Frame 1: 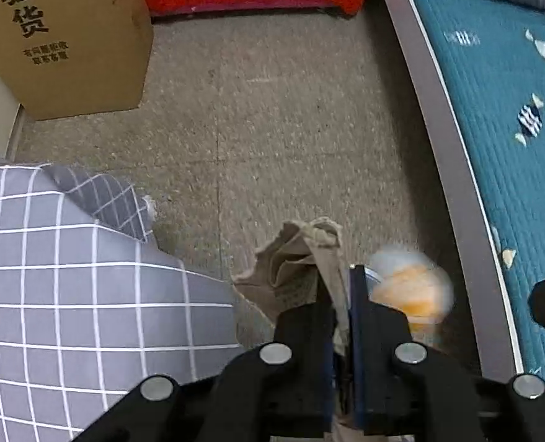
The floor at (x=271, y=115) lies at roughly 114.6cm from the camera.
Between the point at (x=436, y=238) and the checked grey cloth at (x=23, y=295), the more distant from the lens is the point at (x=436, y=238).
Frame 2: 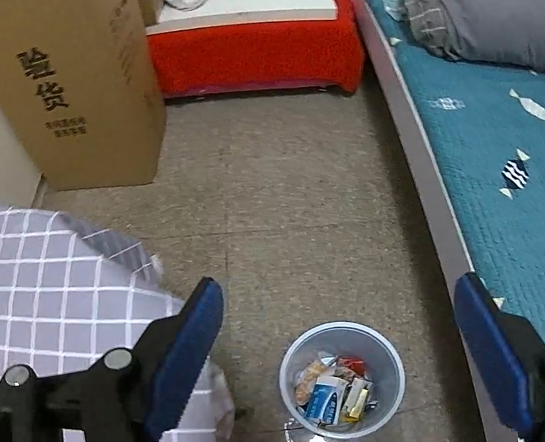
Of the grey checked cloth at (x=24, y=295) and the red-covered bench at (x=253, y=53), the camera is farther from the red-covered bench.
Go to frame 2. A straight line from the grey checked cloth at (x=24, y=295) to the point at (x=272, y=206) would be 93.3cm long.
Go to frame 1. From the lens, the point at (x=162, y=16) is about 128.0cm away.
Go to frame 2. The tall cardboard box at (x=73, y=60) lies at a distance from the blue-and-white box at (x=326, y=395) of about 104.8cm.
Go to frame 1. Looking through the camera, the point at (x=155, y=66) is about 120.5cm away.
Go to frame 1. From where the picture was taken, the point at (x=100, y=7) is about 77.4cm away.
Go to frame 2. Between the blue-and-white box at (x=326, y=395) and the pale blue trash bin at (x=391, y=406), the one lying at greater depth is the blue-and-white box.
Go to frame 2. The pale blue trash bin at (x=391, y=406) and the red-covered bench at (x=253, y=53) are 117.1cm apart.
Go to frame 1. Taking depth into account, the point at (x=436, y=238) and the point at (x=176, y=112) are 88.1cm apart.
